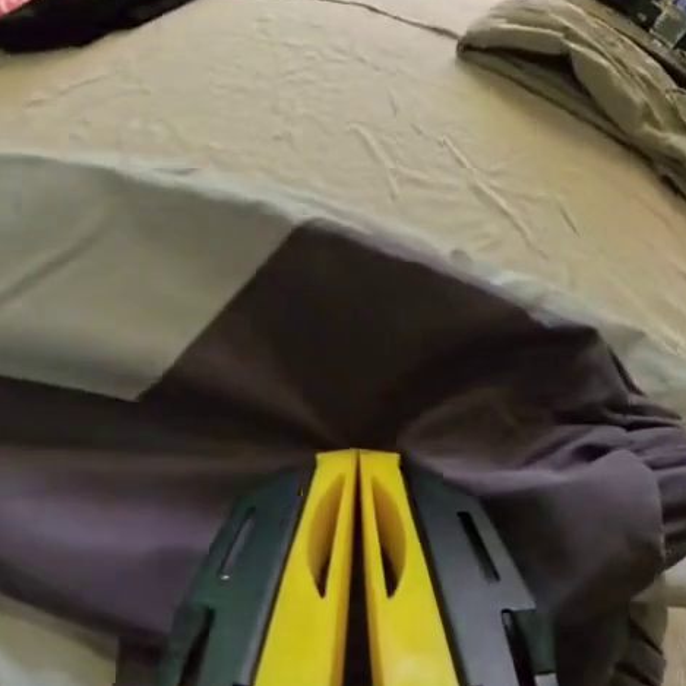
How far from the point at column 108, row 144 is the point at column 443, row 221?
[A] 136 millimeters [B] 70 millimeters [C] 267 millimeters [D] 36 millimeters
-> C
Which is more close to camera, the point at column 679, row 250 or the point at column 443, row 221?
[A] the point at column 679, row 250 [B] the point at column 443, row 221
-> B
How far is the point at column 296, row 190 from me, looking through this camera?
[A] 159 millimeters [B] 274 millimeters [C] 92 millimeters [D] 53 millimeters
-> B
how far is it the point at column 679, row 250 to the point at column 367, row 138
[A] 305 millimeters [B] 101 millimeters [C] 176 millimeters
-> A
